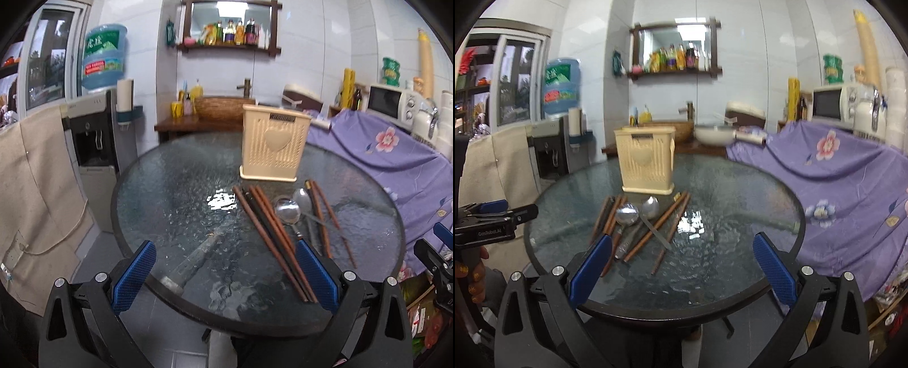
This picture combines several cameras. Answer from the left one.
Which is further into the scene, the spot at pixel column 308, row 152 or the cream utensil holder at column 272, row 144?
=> spot at pixel column 308, row 152
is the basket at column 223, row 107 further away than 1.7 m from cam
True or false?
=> false
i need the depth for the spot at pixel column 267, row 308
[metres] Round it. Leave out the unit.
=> 0.16
